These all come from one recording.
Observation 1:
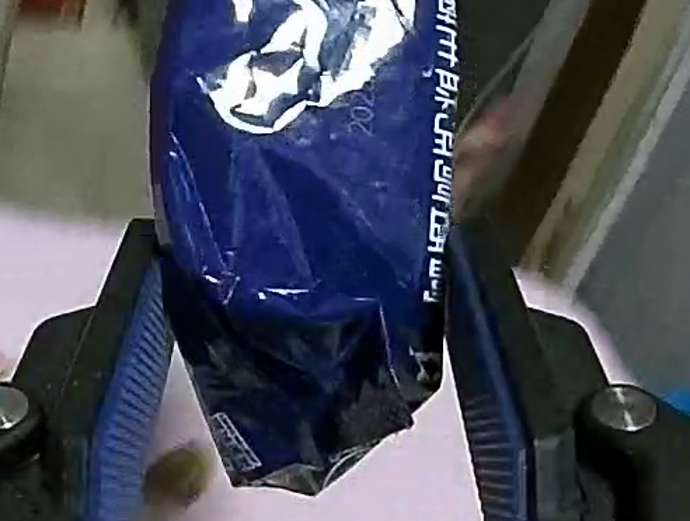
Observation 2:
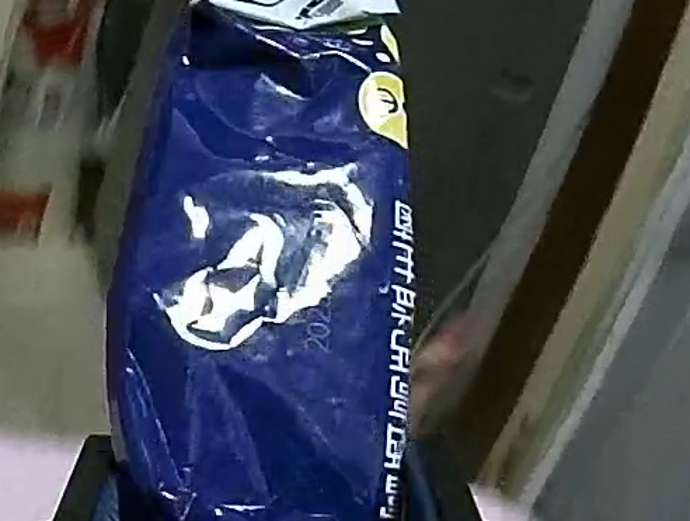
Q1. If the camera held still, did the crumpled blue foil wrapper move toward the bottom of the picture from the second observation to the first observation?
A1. no

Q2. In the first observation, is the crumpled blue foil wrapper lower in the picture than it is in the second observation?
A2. no

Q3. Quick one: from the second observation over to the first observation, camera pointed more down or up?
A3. down

